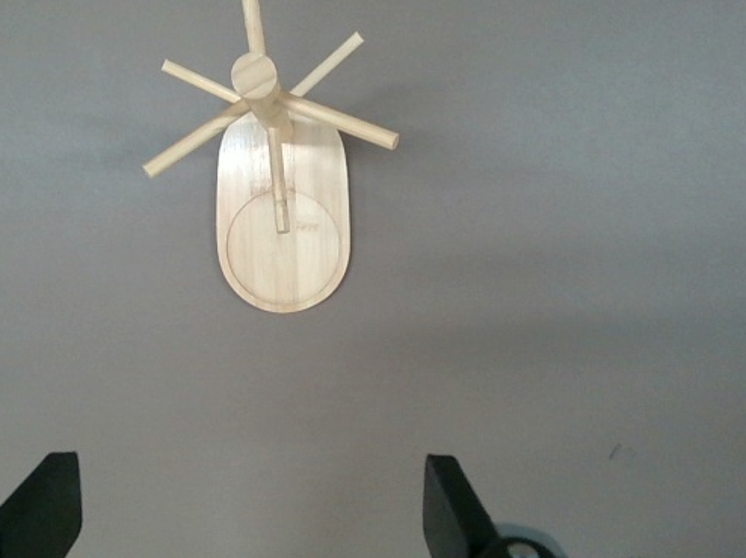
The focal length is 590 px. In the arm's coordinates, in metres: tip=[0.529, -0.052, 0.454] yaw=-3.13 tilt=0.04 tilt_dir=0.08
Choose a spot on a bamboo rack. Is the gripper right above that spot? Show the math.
Bamboo rack: pixel (280, 163)
Where the gripper would land: (296, 288)
Error right in the image: about -0.006 m
Error up in the image: about 0.117 m
Image right, in the arm's axes = (cos(yaw), sin(yaw)) = (cos(-3.13), sin(-3.13)) = (-1.000, -0.012)
Image up, in the arm's axes = (-sin(yaw), cos(yaw)) = (0.012, -1.000)
Move = error right * image right + error up * image up = -0.006 * (-1.000, -0.012) + 0.117 * (0.012, -1.000) = (0.007, -0.117) m
Goal = tip + move = (0.529, -0.052) + (0.007, -0.117) = (0.536, -0.169) m
Distance to move = sqrt(0.007^2 + (-0.117)^2) = 0.117 m
Lined up (within 0.02 m)? 0.117 >= 0.02, so no
